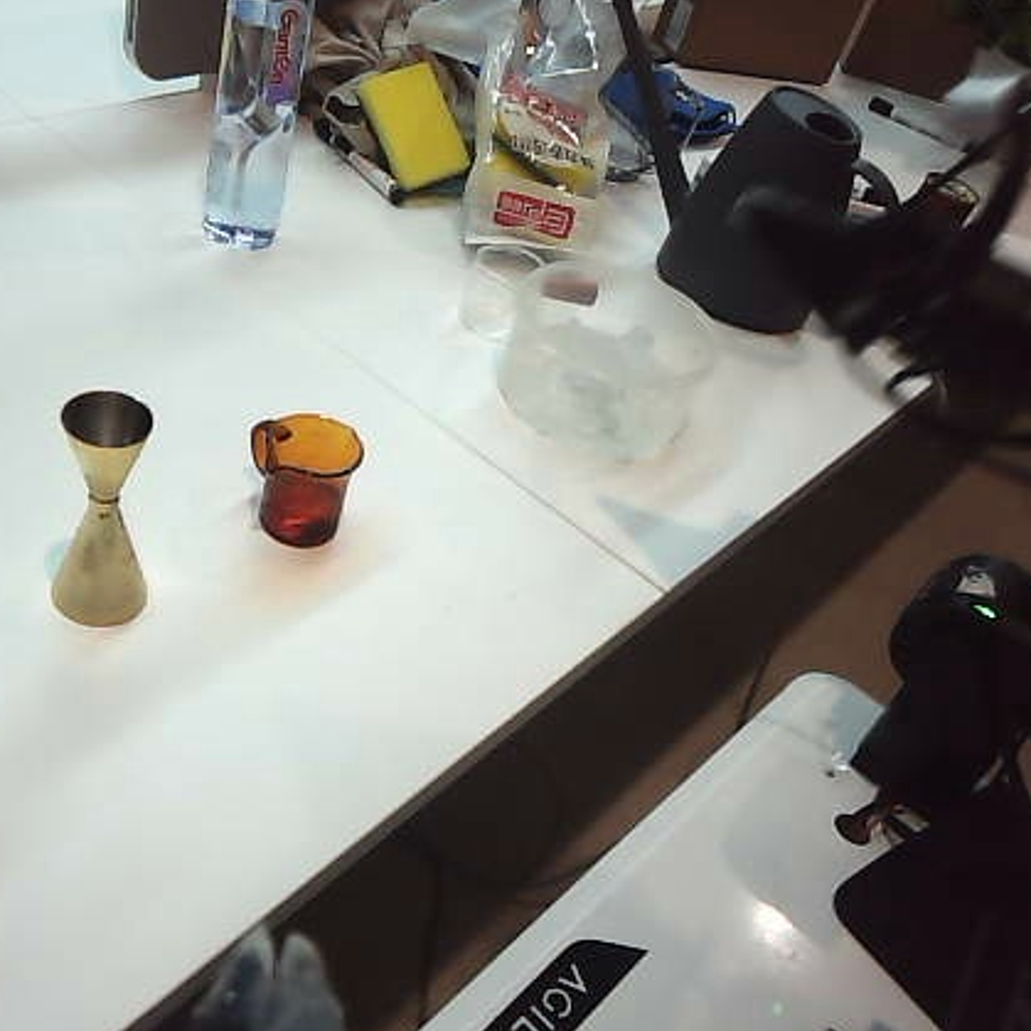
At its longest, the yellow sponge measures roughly 104 mm.
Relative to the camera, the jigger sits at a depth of 588 mm.
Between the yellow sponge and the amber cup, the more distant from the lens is the yellow sponge.
